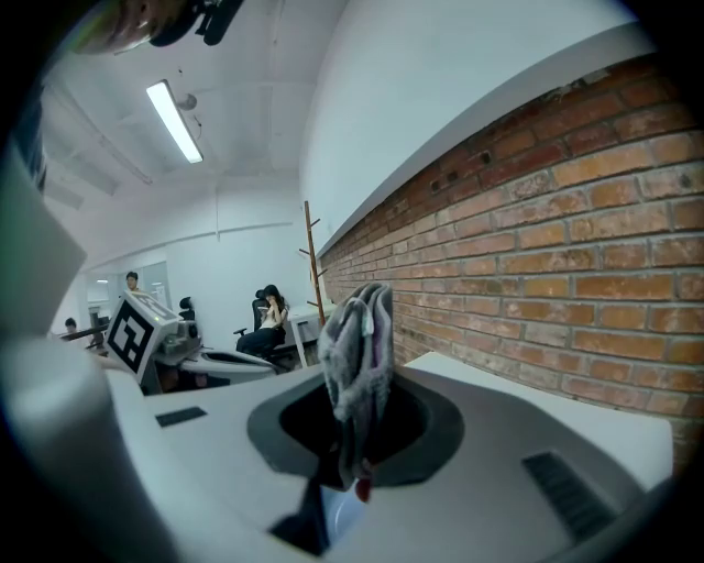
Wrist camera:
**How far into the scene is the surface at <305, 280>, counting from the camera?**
270.9 cm

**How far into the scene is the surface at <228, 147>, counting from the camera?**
170.7 cm

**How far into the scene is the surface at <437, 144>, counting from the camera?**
34.8 cm

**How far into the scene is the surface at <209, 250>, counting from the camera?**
213.0 cm

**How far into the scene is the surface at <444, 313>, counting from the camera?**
56.4 cm

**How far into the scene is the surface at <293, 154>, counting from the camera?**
222.0 cm

